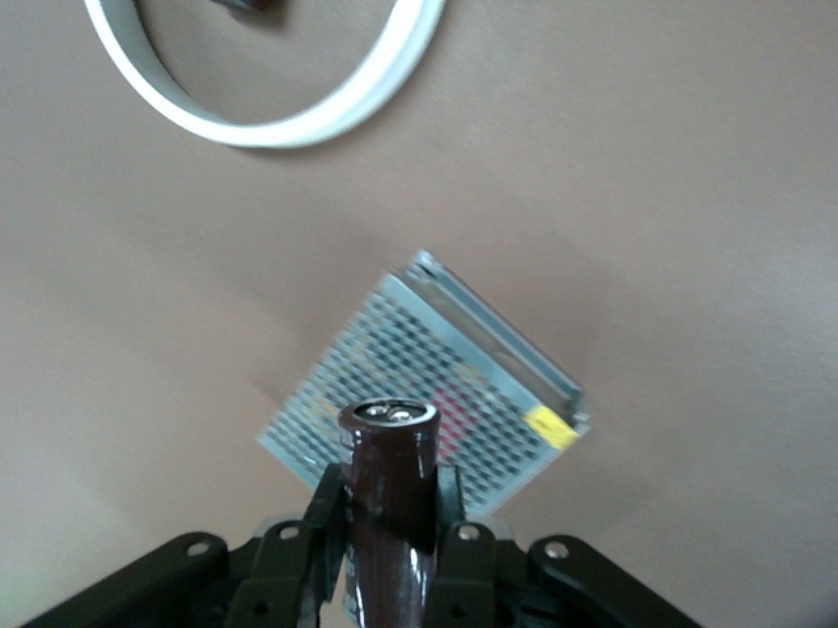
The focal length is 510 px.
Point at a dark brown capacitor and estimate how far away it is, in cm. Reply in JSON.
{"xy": [388, 435], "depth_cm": 13.0}
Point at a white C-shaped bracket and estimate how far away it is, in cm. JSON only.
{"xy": [388, 64], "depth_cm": 19.9}
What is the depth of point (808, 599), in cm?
23.7
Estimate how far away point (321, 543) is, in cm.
12.2
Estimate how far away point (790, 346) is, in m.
0.21
